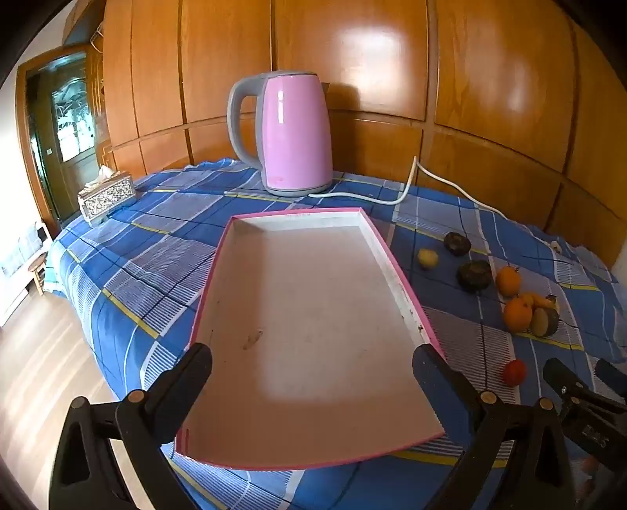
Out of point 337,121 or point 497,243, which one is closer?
point 497,243

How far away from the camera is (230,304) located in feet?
0.77

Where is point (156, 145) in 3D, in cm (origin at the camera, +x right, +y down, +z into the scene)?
(-65.2, -53.6, 75.3)

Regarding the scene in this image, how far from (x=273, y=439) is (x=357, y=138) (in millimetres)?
588

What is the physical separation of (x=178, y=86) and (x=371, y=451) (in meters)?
1.01

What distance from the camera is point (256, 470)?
0.320ft

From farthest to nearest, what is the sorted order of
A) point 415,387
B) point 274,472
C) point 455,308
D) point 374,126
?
point 374,126 → point 455,308 → point 415,387 → point 274,472

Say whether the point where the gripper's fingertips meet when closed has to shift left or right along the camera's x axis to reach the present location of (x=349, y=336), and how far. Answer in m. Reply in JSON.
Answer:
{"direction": "right", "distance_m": 0.034}

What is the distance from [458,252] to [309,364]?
0.26 metres

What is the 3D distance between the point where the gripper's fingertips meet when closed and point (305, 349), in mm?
71

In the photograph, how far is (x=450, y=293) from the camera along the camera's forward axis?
0.25 metres

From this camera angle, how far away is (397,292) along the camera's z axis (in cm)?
23.0

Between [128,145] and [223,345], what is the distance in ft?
4.12

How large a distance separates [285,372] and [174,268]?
0.21 metres

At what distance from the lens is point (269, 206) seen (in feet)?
1.36

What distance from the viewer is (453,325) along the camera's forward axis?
21.3 centimetres

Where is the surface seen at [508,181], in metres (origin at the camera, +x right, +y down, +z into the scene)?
(0.464, -0.216, 0.395)

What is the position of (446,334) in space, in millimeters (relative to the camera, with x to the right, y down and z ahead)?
(133, 60, 205)

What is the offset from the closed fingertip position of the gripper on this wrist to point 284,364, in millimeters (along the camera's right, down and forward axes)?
(-22, 39, 54)

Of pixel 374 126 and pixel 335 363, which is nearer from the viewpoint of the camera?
pixel 335 363

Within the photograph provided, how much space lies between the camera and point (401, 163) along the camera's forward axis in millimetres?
499

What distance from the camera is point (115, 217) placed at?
18.35 inches

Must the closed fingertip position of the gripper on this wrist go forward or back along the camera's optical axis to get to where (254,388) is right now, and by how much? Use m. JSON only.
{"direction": "forward", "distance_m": 0.037}

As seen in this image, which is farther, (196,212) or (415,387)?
(196,212)

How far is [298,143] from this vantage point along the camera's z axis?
382 millimetres

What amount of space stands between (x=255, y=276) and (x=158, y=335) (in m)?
0.13

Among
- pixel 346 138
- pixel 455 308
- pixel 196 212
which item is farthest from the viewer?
pixel 346 138
